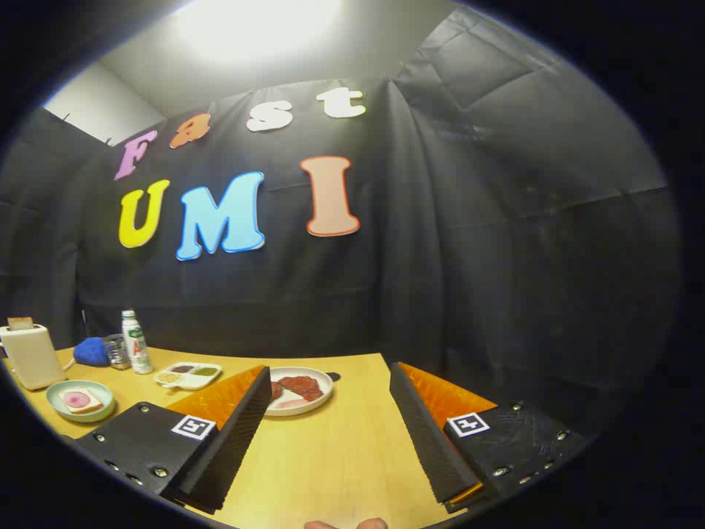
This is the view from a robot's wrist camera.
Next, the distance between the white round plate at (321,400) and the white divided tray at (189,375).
~35.2 cm
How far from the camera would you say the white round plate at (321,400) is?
Around 33.1 cm.
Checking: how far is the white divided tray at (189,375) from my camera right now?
Its depth is about 41.5 cm.
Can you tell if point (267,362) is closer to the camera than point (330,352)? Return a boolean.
True
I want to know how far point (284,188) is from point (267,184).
Close to 6.3 cm.
